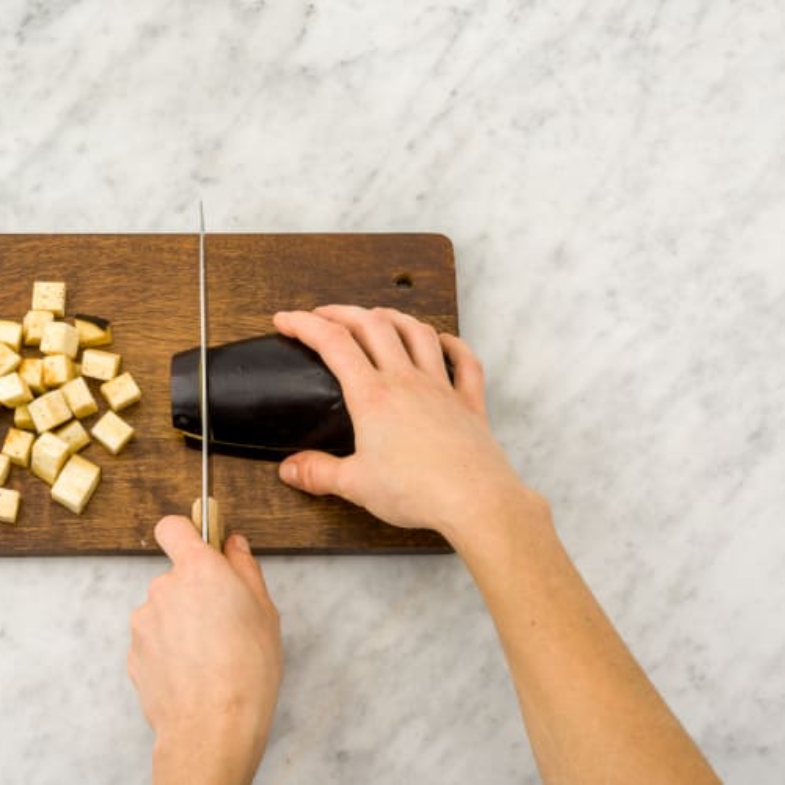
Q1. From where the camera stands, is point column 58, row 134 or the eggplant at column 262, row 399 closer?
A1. the eggplant at column 262, row 399

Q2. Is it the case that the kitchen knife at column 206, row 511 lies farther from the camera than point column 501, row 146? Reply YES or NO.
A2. NO

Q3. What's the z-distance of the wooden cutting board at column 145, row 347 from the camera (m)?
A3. I'd estimate 0.970 meters.

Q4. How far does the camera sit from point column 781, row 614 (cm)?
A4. Its depth is about 98.6 centimeters.

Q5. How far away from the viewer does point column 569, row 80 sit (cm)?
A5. I'd say 109.0 centimeters.

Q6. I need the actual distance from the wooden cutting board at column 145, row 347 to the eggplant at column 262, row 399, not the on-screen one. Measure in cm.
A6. roughly 11.6 centimeters

